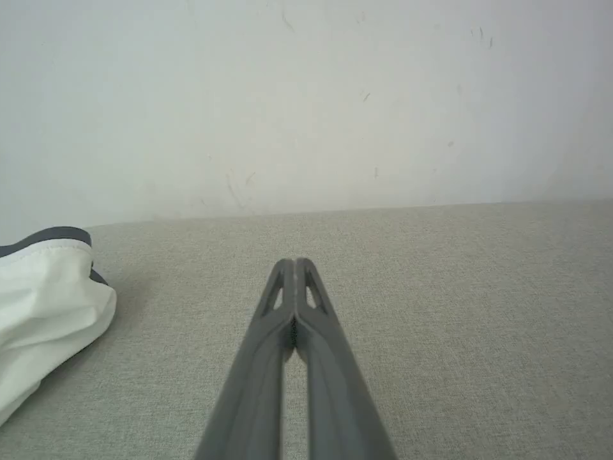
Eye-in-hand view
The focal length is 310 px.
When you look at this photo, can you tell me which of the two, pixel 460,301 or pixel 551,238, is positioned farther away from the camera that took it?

pixel 551,238

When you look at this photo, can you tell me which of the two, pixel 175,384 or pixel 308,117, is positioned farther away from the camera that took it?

pixel 308,117

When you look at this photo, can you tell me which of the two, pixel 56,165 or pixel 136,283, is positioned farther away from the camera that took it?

pixel 56,165

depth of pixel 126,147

20.6 in

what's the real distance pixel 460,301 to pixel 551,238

7.0 in

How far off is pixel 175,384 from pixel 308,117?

16.5 in

